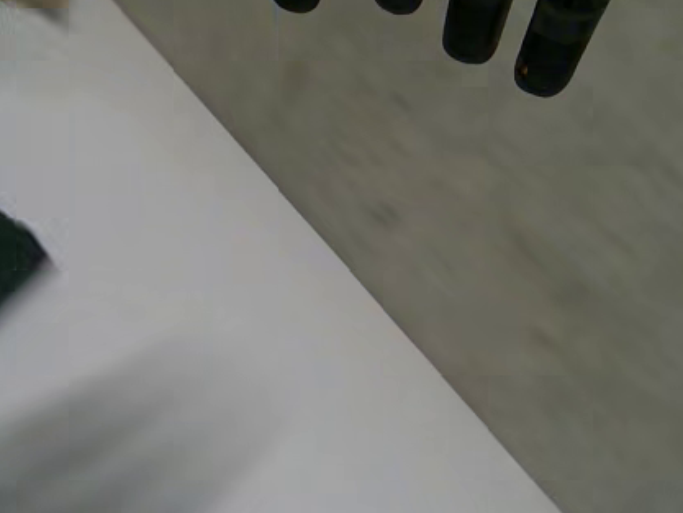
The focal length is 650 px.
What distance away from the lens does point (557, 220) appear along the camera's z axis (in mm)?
654

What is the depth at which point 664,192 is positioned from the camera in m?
0.619

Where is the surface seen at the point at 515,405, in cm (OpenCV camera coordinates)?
(17.9, 15.5, 69.8)

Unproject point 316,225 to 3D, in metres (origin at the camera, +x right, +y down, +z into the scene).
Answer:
(-0.029, -0.036, 0.740)

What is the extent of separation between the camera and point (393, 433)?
1.796 feet

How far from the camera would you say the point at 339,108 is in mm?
709

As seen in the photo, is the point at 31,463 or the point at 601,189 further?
the point at 601,189

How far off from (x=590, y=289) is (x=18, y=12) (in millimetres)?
610

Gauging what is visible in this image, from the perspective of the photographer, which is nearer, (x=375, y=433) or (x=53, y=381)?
(x=53, y=381)

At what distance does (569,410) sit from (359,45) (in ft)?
1.426

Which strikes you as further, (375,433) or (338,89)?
(338,89)

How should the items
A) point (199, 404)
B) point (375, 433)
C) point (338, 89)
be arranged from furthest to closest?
point (338, 89) > point (375, 433) > point (199, 404)

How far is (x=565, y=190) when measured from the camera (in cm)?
64.6

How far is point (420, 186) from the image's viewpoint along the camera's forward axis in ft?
2.277

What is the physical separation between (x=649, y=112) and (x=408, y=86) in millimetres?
225

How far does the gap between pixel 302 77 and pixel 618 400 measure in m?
0.466

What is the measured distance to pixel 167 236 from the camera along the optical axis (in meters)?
0.498

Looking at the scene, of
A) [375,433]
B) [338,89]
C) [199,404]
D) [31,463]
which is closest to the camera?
[31,463]

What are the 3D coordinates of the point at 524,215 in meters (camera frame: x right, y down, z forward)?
(0.181, -0.041, 0.663)

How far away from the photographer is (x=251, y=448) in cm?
40.3

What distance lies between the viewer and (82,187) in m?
0.456

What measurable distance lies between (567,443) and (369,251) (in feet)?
0.922

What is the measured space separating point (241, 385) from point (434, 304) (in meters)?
0.321
